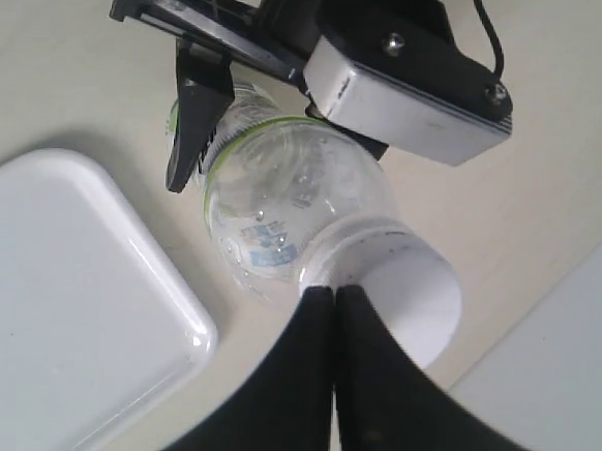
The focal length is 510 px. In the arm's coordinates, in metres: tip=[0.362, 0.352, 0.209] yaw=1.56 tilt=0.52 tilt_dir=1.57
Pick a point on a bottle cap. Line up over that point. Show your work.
Bottle cap: pixel (398, 286)
Where the gripper would land: (275, 261)
Offset right in the image: about 0.011 m
Offset up in the image: about 0.011 m (measured parallel to the ground, though from here the point appears below the landing spot)
Image right, in the arm's axes = (cos(yaw), sin(yaw)) = (cos(1.56), sin(1.56)) = (0.011, 1.000)
Image up, in the arm's axes = (-sin(yaw), cos(yaw)) = (-1.000, 0.011)
Move = offset right * image right + offset up * image up = 0.011 * (0.011, 1.000) + 0.011 * (-1.000, 0.011) = (-0.011, 0.011) m
Target = tip + move = (0.362, 0.352) + (-0.011, 0.011) = (0.351, 0.363) m
Distance to move = sqrt((-0.011)^2 + 0.011^2) = 0.016 m
Lined up to begin with (within 0.02 m)? 0.016 < 0.02, so yes
